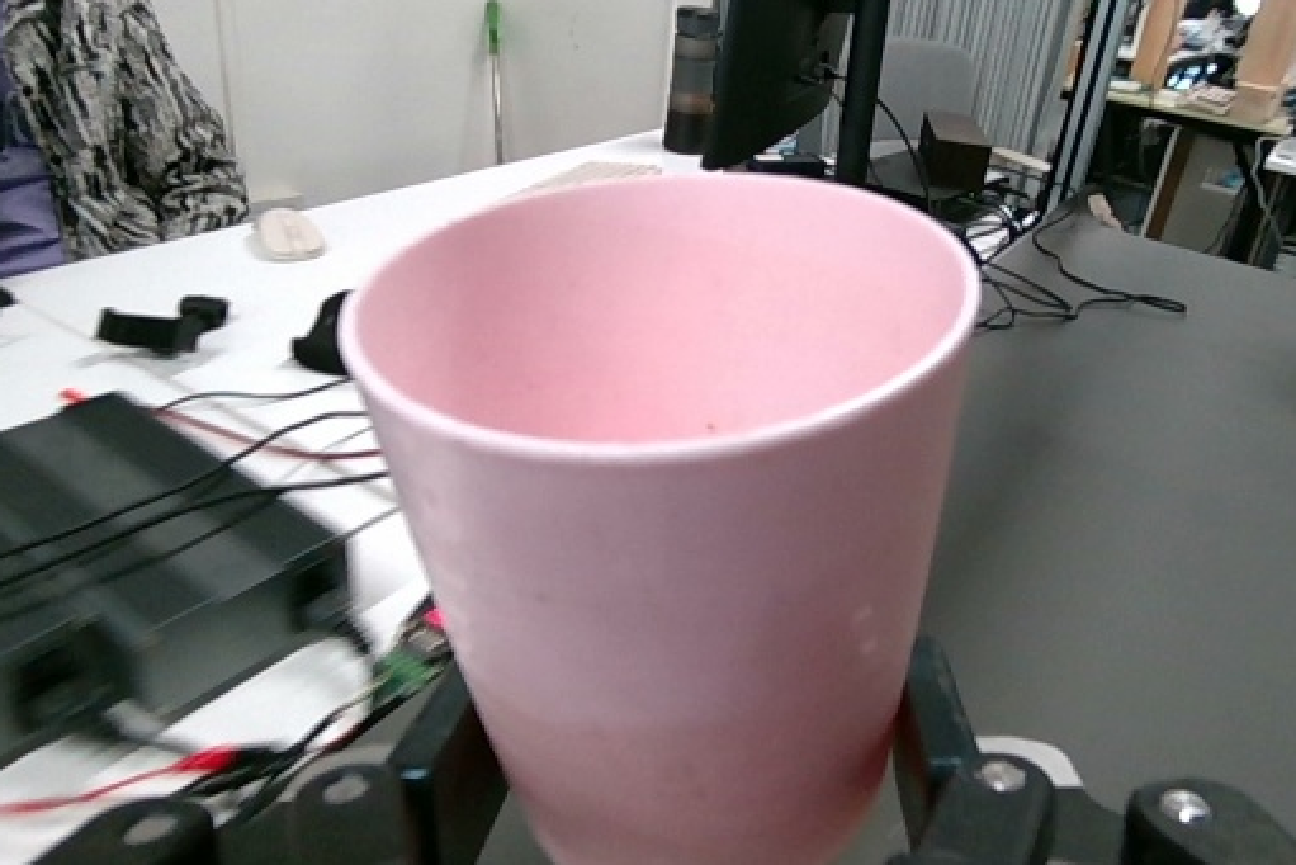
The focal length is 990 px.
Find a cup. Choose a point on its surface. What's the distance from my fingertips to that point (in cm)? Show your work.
Where the fingertips would meet: pixel (705, 729), depth ≈ 16.4 cm
Cup: pixel (670, 500), depth ≈ 8.5 cm
Forward = object depth - fingertip depth = 8.5 - 16.4 = -7.9 cm
Right of the fingertips ≈ 0.2 cm
Down from the fingertips ≈ -5.0 cm
Distance = √(forward² + right² + down²) = √((-7.9)² + 0.2² + (-5.0)²) = 9.4 cm
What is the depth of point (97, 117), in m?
1.315
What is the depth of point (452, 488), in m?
0.090
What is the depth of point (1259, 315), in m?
1.237
